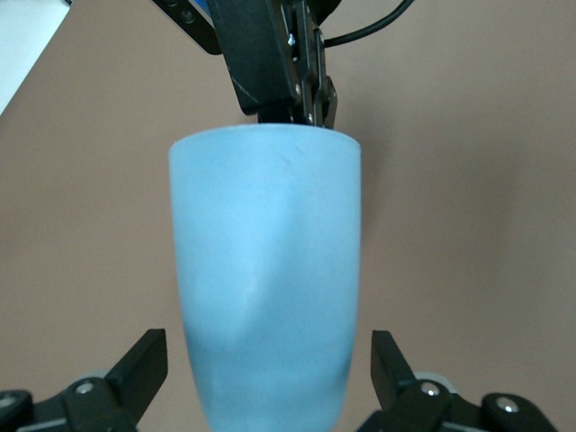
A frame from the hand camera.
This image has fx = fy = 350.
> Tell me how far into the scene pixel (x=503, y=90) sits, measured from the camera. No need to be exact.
19 in
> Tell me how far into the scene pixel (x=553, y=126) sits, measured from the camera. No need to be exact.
18 in
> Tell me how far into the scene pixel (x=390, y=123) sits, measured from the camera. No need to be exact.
18 in
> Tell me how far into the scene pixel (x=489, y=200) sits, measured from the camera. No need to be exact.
17 in
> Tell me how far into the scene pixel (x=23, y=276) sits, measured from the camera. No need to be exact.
16 in
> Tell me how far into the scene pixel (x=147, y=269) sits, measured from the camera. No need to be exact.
16 in
